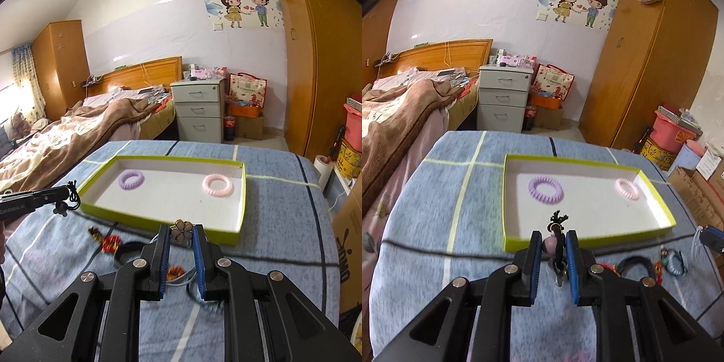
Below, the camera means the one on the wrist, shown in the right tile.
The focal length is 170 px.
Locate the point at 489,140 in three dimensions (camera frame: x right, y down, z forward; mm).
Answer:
(-115, -87, 346)

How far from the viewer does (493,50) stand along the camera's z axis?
47.94 inches

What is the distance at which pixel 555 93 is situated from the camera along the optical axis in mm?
1450

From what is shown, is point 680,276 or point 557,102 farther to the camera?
point 557,102

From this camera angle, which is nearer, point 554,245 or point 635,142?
point 554,245

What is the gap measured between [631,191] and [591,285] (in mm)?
291

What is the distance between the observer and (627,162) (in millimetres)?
401

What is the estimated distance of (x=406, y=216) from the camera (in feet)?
0.565

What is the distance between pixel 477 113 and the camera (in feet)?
4.030

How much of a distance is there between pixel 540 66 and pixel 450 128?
3.230 feet

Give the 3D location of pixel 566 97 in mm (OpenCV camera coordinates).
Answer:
(229, -883, 1633)

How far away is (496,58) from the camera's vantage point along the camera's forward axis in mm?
1250

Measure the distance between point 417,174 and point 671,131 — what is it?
1.199m

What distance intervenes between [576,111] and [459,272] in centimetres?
187.2

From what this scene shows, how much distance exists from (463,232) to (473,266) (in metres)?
0.045

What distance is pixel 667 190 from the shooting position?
1.158ft

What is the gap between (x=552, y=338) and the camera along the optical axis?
0.113 m

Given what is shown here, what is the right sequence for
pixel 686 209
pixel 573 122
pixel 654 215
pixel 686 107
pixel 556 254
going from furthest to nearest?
pixel 573 122
pixel 686 107
pixel 686 209
pixel 654 215
pixel 556 254

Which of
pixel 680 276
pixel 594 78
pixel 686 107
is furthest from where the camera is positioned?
pixel 594 78

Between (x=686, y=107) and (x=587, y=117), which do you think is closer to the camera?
(x=686, y=107)

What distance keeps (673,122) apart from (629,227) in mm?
935

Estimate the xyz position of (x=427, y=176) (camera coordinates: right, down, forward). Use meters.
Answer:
(-0.189, -0.010, 0.235)

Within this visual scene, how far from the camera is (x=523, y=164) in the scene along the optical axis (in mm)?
279
